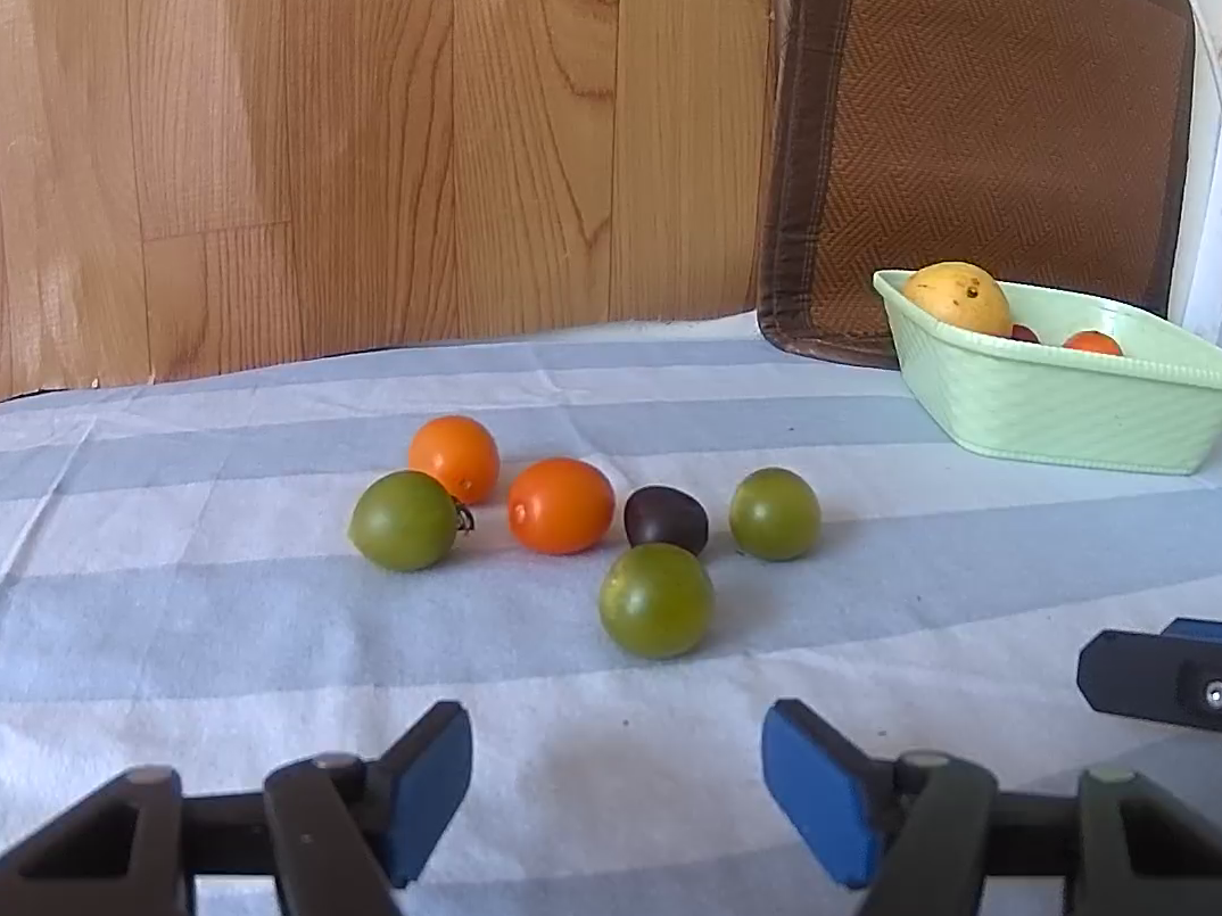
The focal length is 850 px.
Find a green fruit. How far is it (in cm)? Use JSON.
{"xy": [655, 600], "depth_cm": 20.6}
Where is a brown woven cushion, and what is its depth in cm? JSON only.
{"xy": [984, 71], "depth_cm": 45.8}
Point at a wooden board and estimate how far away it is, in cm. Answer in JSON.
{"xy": [99, 60], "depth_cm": 33.8}
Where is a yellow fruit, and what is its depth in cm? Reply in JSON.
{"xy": [959, 296], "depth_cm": 39.8}
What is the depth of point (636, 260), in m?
0.486
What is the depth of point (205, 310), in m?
0.420
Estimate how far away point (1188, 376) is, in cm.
29.6
